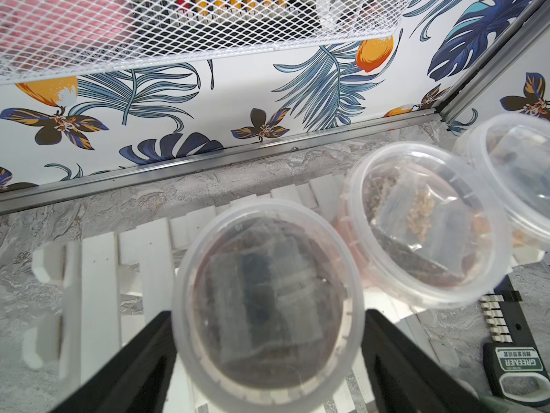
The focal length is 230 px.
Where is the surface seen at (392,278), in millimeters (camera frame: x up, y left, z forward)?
(-25, -44, 89)

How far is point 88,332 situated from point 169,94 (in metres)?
0.339

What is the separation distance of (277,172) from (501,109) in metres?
0.546

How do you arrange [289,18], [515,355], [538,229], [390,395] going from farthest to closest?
[515,355]
[289,18]
[538,229]
[390,395]

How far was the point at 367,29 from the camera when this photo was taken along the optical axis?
21.4 centimetres

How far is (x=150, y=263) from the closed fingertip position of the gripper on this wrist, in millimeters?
87

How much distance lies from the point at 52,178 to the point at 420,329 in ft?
2.144

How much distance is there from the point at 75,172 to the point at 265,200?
52.0 cm

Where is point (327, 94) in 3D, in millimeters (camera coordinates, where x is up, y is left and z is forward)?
(217, -108, 468)

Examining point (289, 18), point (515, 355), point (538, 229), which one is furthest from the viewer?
point (515, 355)

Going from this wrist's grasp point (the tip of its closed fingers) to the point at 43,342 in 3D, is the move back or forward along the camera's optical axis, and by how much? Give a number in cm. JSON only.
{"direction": "forward", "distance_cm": 1.8}

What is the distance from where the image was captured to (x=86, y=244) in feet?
0.465

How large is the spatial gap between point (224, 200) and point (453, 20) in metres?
0.524

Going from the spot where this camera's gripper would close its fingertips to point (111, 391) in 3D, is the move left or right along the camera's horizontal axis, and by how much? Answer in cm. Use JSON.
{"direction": "left", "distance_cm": 4.0}

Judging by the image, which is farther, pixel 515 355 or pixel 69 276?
pixel 515 355

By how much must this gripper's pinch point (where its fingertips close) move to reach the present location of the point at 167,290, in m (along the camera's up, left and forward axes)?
(0.000, 0.060, 0.037)

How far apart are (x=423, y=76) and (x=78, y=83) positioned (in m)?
0.652

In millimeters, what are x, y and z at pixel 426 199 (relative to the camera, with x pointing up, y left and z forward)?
(3, -70, 108)

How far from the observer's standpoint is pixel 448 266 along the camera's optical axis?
9.5cm

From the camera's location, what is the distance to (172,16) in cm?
15.1

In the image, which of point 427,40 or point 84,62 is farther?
point 427,40

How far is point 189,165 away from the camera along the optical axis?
48.2cm

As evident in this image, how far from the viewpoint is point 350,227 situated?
97 millimetres

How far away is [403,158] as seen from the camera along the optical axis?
0.111m

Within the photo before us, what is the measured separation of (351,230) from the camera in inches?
3.83

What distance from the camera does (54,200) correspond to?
42.8 cm

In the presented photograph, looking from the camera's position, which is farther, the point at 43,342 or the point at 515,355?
the point at 515,355
